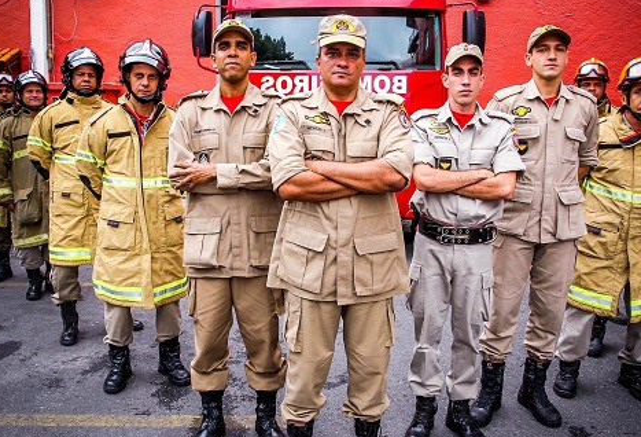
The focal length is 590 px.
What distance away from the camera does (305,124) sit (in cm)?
275

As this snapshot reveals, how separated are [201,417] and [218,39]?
218cm

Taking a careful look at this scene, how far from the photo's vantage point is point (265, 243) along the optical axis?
10.3 feet

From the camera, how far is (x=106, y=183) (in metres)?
3.87

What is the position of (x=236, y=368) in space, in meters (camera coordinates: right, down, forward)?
(-0.60, 1.08, 4.24)

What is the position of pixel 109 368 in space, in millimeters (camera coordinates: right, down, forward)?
(-1502, 1072, 4248)

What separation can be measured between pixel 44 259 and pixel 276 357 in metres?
3.62

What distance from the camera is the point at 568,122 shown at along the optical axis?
3418 millimetres

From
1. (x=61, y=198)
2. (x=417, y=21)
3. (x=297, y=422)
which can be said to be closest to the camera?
(x=297, y=422)

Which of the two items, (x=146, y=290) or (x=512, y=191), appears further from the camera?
(x=146, y=290)

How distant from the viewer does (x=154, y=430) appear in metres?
3.38

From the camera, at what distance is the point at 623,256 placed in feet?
12.2

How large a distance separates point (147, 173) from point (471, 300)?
217 cm

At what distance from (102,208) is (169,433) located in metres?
1.50

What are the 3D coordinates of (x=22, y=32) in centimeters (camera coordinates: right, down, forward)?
(-595, -372, 1215)

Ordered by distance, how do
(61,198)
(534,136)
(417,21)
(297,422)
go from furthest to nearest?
1. (417,21)
2. (61,198)
3. (534,136)
4. (297,422)

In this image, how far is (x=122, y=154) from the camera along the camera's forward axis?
382 centimetres

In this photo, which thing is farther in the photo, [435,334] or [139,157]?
[139,157]

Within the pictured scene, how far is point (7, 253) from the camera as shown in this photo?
259 inches

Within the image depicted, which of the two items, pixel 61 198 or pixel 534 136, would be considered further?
pixel 61 198

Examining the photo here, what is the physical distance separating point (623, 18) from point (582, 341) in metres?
10.0

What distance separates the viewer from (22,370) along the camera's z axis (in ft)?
13.9

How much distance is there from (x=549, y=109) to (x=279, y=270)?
1892 millimetres
